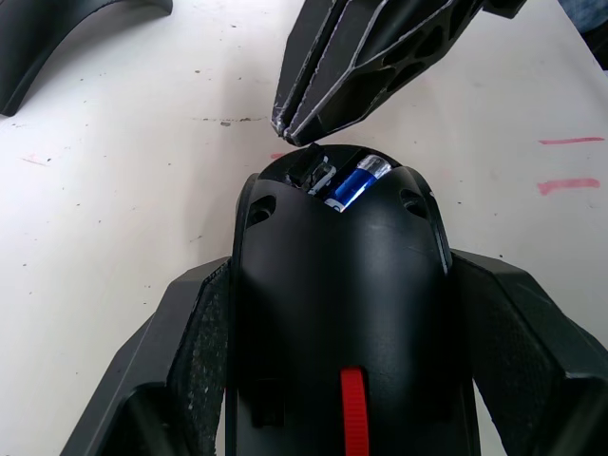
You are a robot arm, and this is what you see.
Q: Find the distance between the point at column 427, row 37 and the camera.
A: around 84mm
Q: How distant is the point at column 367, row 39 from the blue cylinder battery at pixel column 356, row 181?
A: around 34mm
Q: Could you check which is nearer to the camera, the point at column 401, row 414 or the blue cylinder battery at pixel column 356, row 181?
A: the point at column 401, row 414
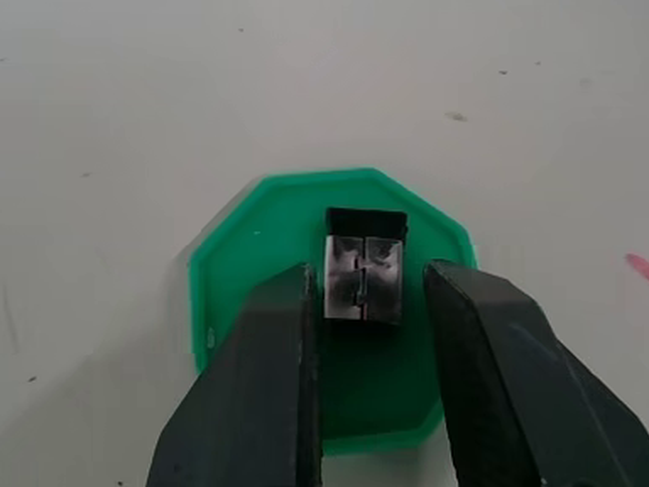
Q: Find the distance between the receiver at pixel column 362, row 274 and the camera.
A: around 103mm
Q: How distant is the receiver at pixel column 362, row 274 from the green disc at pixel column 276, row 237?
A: around 16mm
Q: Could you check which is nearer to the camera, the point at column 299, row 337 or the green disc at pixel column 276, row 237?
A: the point at column 299, row 337
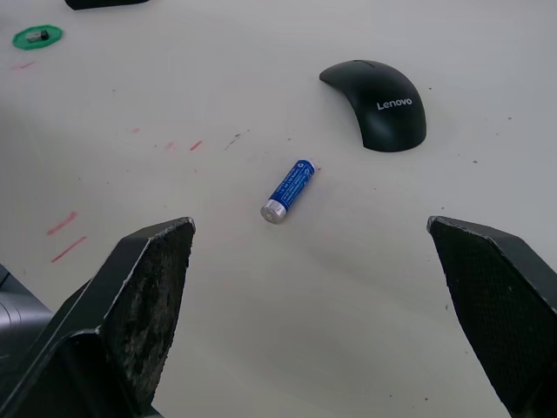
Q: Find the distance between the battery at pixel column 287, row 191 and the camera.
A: around 212mm
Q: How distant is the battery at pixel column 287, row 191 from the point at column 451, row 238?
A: around 130mm
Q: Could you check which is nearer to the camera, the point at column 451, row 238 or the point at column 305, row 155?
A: the point at column 451, row 238
